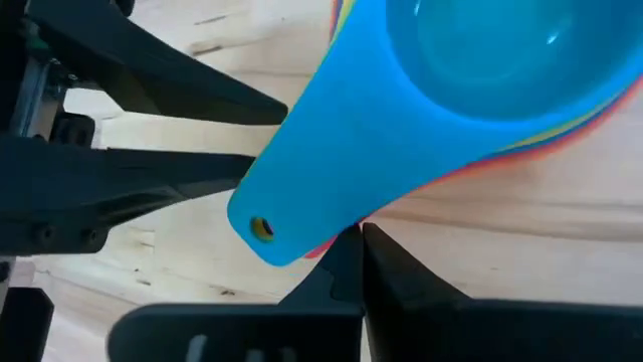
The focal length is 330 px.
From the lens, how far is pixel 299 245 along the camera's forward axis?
10.9cm

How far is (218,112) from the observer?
0.387 feet

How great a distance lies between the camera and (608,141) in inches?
4.76

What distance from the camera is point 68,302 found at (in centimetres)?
27.2

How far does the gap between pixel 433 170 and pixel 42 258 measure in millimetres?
365

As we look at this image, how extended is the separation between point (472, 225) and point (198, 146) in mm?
172

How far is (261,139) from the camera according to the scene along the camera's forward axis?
0.192 metres

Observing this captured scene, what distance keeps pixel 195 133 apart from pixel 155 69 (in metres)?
0.120

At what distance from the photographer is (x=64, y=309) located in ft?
0.896

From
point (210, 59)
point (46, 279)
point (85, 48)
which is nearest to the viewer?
point (85, 48)

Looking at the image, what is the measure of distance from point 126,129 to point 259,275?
16.5cm

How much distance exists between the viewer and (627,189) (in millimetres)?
117

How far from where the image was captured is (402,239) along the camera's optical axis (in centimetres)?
15.2

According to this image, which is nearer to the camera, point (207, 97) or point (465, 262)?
point (207, 97)

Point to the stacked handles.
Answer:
(324,241)

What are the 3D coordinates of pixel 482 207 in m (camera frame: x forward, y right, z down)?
(0.138, 0.067, 0.010)

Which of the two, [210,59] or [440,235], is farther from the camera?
[210,59]

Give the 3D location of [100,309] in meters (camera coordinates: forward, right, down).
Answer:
(0.251, -0.176, 0.098)
